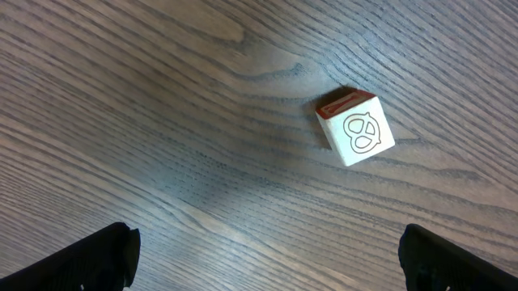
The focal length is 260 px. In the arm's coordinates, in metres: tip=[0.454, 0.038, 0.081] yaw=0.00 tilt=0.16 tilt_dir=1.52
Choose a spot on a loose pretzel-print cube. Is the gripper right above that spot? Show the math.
Loose pretzel-print cube: pixel (356, 128)
Spot straight below the gripper: (258, 158)
Offset right in the image: about 0.052 m
Offset up in the image: about 0.029 m
Image right, in the arm's axes = (cos(yaw), sin(yaw)) = (cos(0.00), sin(0.00)) = (1.000, 0.000)
Image up, in the arm's axes = (-sin(yaw), cos(yaw)) = (0.000, 1.000)
Move = offset right * image right + offset up * image up = 0.052 * (1.000, 0.000) + 0.029 * (0.000, 1.000) = (0.052, 0.029) m
New position = tip + move = (0.454, 0.038) + (0.052, 0.029) = (0.506, 0.067) m
Distance to move = sqrt(0.052^2 + 0.029^2) = 0.060 m
Lined up (within 0.02 m)? 0.060 >= 0.02, so no
